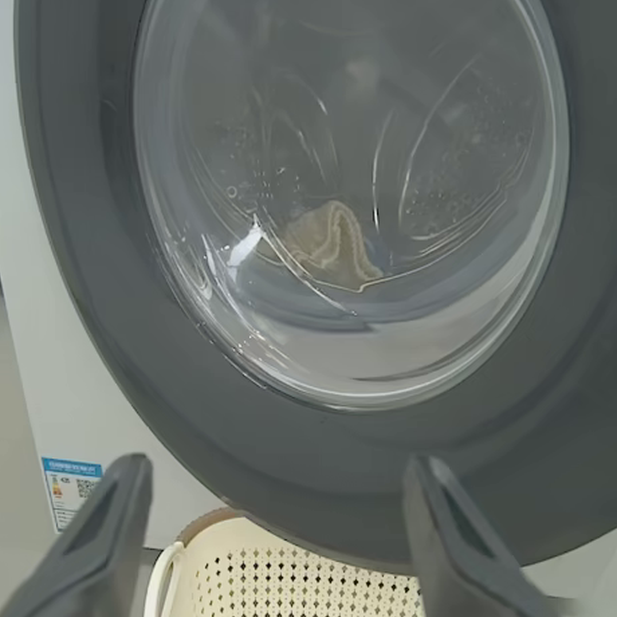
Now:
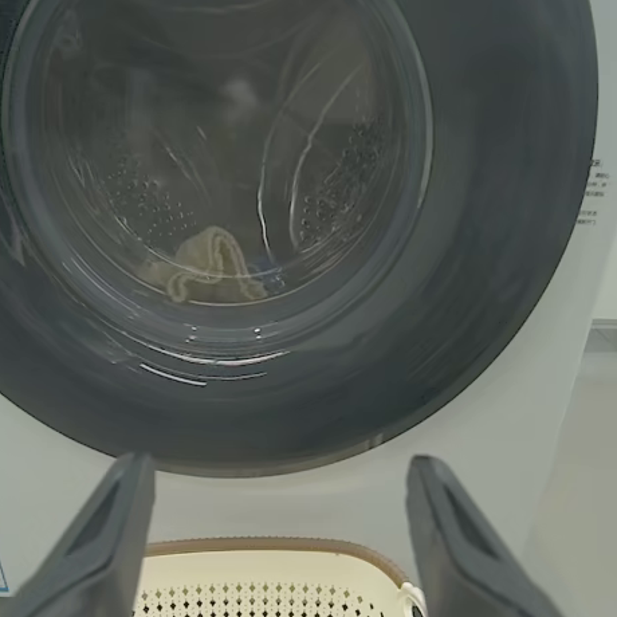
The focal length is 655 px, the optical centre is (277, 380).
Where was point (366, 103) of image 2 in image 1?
[503, 87]
